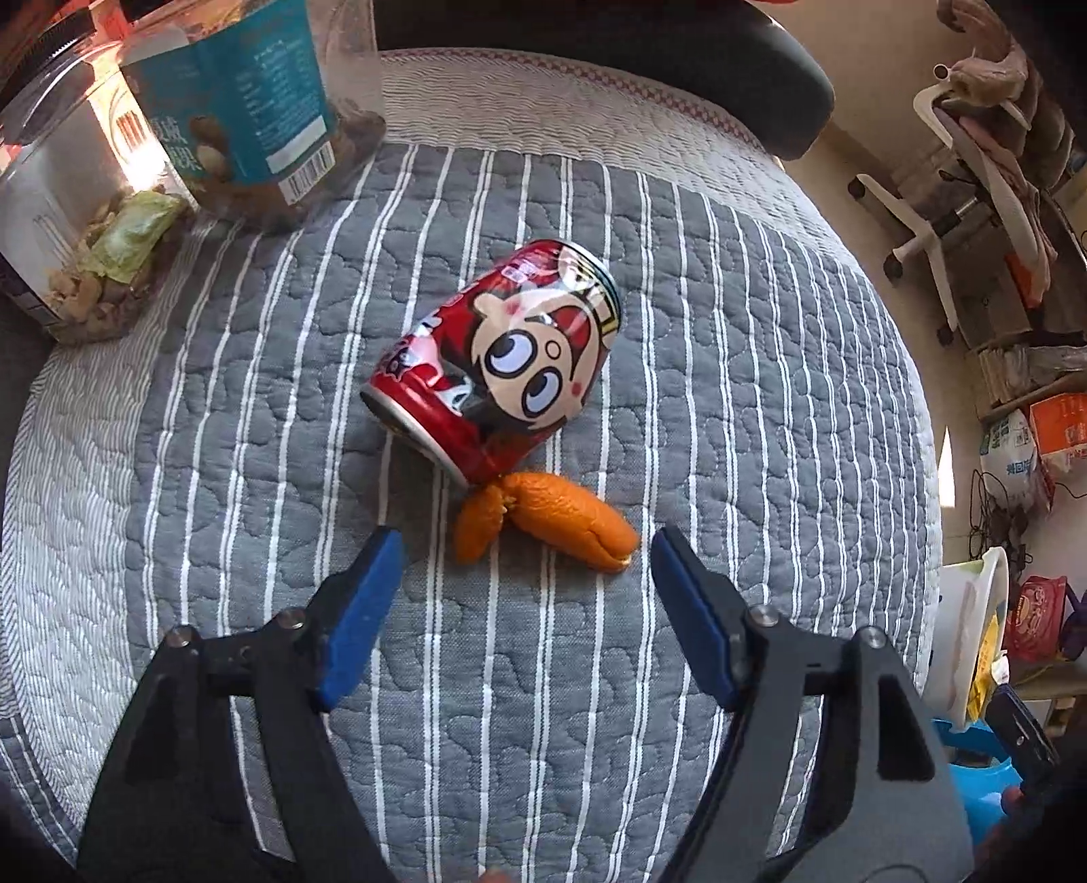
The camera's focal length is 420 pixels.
In the real world, how wide is the red cartoon drink can at [507, 360]? A rough figure will do. Don't use digits.
five centimetres
So how far away from us is the red cartoon drink can at [507, 360] in this picture? A rough figure will do. Don't use digits.
twelve centimetres
